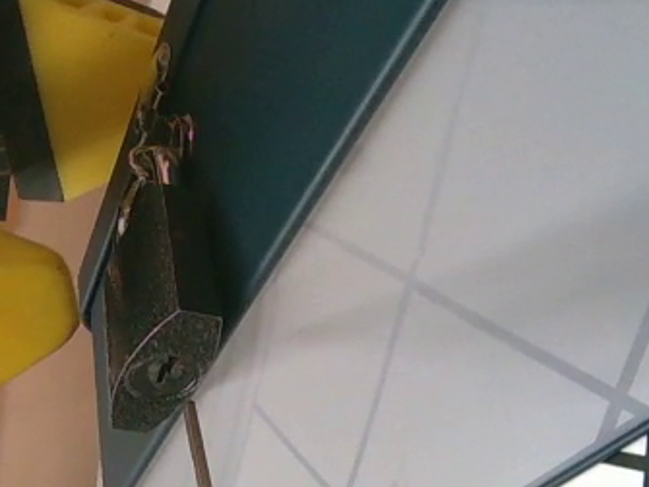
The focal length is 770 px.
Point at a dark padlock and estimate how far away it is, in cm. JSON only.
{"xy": [165, 324], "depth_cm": 11.0}
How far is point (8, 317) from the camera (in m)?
0.11
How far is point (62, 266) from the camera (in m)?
0.12
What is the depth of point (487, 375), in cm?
14.7
